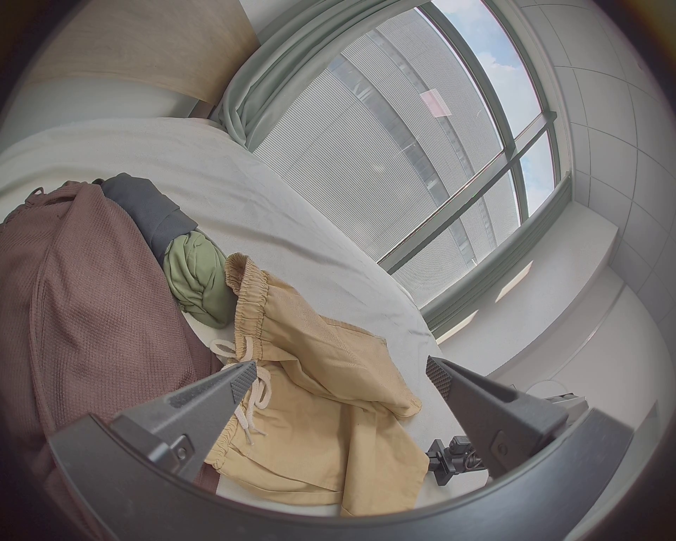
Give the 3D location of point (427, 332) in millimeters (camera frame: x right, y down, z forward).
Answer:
(632, 437, 1165)

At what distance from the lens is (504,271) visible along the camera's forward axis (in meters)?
1.59

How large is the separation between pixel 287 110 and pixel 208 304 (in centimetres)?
106.3

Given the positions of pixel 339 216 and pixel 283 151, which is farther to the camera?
pixel 339 216

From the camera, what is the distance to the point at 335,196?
119.1cm

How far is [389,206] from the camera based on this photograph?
4.268 ft

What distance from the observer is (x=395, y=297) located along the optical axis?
1.08 meters

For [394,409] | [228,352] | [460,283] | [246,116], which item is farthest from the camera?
[460,283]

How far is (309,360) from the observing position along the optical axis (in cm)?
19.3

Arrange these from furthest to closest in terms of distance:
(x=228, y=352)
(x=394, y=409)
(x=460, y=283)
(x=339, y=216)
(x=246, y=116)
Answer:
(x=460, y=283) > (x=339, y=216) > (x=246, y=116) > (x=394, y=409) > (x=228, y=352)

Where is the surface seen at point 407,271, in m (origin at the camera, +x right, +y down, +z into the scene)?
(0.613, 0.009, 1.539)

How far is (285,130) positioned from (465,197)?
1.40 meters

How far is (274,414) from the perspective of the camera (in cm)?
16.9

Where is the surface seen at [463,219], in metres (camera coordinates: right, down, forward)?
(1.063, -0.431, 1.323)

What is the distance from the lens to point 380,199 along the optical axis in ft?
4.13

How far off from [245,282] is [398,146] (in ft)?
4.32

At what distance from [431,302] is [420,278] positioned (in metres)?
0.38

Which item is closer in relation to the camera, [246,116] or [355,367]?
[355,367]

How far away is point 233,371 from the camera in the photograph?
74mm

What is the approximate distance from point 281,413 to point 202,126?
38.58 inches

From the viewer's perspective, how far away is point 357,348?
399 millimetres

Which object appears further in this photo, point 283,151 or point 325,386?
point 283,151

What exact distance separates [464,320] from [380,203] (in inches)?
65.40
